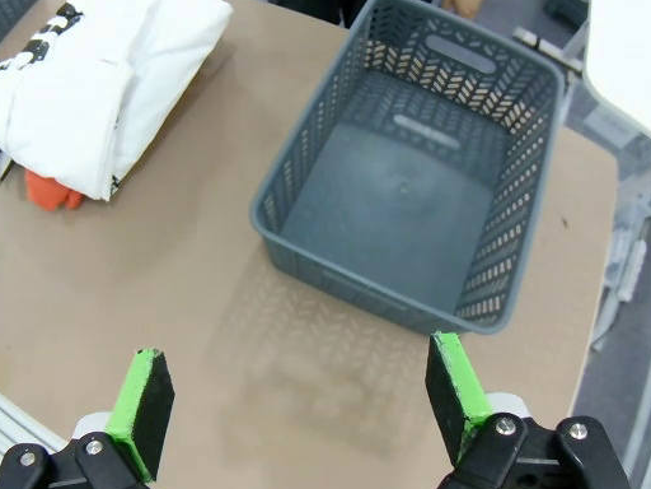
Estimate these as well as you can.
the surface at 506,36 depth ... 1.783 meters.
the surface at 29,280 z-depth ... 0.440 meters.
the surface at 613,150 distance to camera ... 1.645 meters.
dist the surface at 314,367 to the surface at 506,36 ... 1.872 meters.
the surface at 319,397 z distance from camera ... 0.434 meters.
